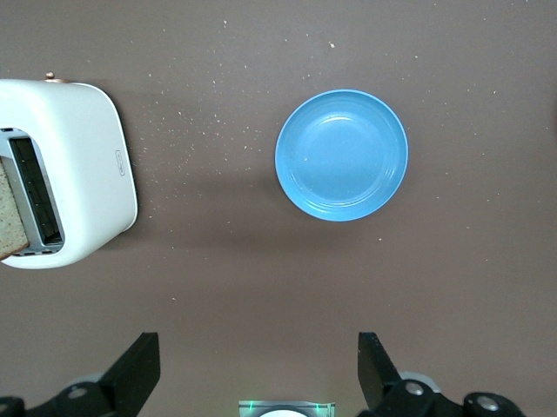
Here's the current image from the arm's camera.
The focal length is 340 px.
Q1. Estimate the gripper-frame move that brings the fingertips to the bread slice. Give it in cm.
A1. 29.8 to the left, 1.0 up, 22.2 forward

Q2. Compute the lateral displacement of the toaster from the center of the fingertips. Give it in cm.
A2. 23.5 to the left

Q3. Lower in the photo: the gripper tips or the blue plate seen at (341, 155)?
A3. the gripper tips

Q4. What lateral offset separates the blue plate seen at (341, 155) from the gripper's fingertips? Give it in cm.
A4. 10.2 to the right

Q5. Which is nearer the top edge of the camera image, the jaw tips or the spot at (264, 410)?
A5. the jaw tips

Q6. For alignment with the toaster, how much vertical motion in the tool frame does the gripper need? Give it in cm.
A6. 10.6 up

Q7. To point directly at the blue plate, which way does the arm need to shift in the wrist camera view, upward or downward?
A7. up

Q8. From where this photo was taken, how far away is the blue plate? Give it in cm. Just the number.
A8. 51.9

